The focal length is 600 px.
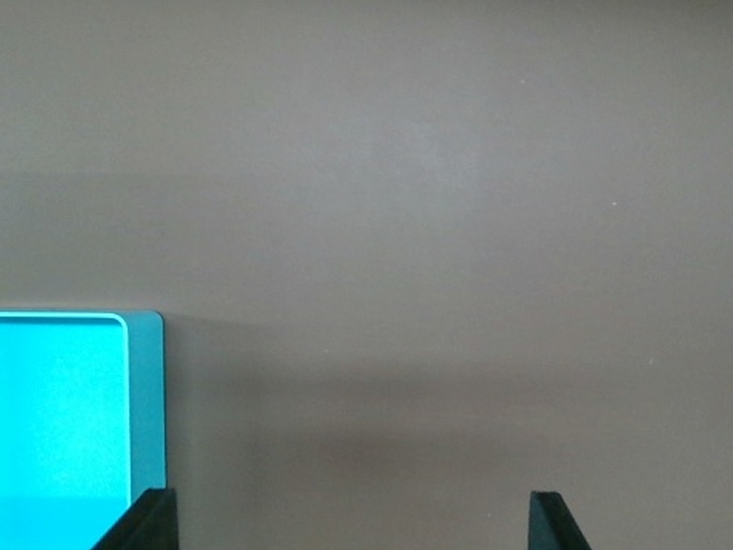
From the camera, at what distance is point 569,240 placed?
0.596 metres

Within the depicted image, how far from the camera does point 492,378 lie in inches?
23.94

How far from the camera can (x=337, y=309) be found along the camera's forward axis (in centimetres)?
61.3

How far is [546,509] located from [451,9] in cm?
55.7

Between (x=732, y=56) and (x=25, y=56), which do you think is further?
(x=25, y=56)

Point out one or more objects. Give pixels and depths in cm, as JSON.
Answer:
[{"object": "teal bin", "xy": [143, 410], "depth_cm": 56.4}]

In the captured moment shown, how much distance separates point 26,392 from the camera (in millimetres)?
636

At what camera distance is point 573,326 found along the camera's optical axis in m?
0.600

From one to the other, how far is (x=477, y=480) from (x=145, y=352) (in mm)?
356

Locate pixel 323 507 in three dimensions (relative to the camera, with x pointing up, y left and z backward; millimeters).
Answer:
(-244, 45, -625)

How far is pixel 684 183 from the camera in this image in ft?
1.924

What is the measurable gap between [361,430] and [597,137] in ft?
1.259

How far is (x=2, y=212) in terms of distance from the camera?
0.627 metres

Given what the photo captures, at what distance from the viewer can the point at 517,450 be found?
61.1 centimetres

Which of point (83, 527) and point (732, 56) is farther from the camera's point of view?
point (83, 527)

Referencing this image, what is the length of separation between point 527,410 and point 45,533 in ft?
1.727

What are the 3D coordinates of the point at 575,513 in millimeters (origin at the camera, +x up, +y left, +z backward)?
(-251, -219, -611)
